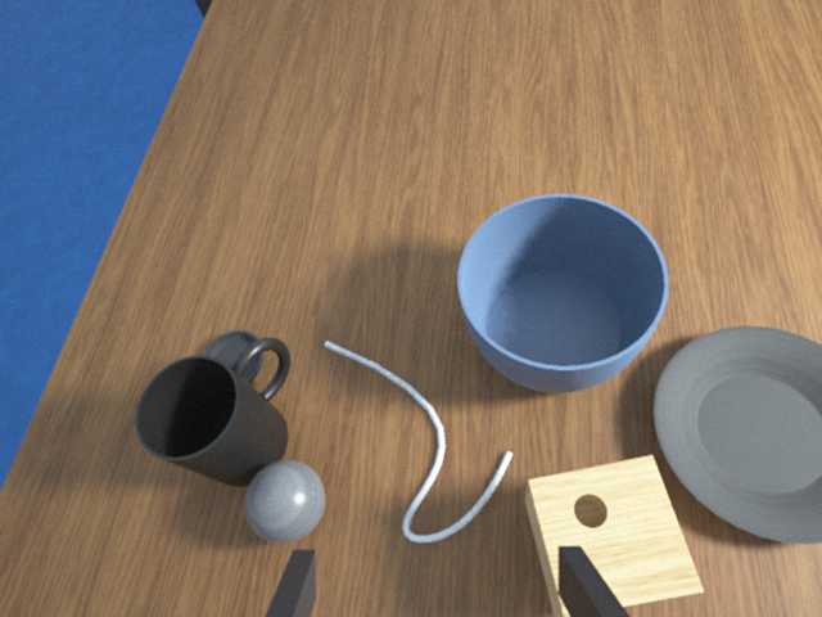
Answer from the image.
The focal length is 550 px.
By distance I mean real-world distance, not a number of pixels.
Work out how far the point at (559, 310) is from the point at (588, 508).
0.17m
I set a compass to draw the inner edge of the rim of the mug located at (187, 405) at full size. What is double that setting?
0.07m
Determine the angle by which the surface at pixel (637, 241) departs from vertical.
1 degree
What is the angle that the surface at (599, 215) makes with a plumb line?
1 degree
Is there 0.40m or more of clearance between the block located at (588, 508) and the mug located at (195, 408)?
No
